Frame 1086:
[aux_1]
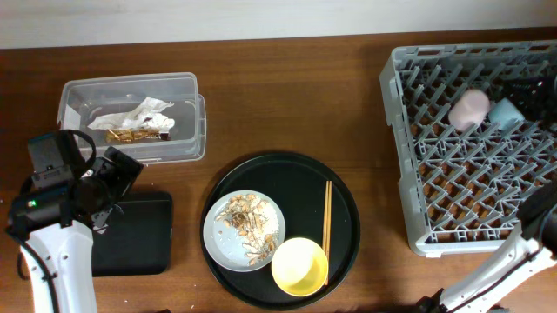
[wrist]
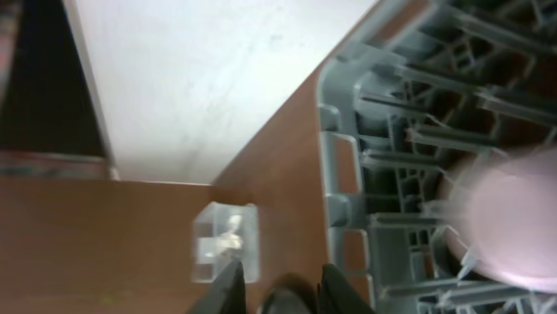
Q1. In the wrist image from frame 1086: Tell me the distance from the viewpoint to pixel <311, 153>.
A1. About 55.3 cm

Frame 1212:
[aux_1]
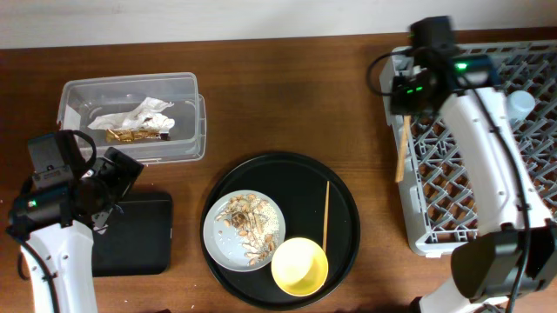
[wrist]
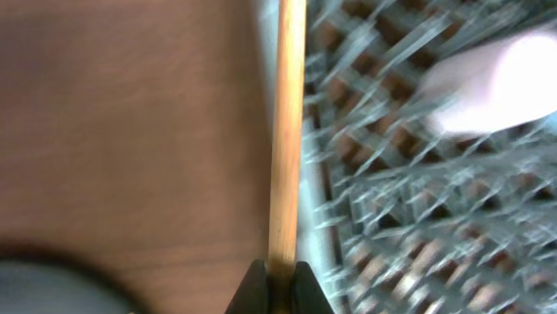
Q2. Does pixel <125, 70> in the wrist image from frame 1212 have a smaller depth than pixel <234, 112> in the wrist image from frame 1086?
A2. Yes

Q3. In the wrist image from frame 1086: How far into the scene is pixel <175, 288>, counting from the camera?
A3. About 118.1 cm

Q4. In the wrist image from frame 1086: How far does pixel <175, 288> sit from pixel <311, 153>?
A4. About 91.9 cm

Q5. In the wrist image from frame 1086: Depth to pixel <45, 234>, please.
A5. About 106.5 cm

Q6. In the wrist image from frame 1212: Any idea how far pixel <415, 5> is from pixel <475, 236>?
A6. About 23.3 cm

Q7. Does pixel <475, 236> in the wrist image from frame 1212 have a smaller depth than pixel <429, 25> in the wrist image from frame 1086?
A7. No

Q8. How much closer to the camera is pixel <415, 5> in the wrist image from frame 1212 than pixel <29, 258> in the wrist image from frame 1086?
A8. 72.2 cm

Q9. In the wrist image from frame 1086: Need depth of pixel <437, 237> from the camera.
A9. About 28.7 cm

